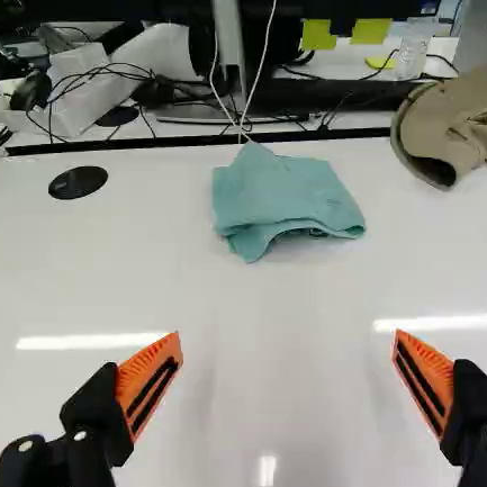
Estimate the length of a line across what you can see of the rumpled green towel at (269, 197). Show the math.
Real span ≈ 20.0 cm
Opposite edges: (213, 210), (341, 181)
Span in the image = √((341 − 213)² + (210 − 181)²) = 131 px
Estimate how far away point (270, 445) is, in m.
0.220
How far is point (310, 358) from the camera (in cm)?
26.3
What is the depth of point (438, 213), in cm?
39.2
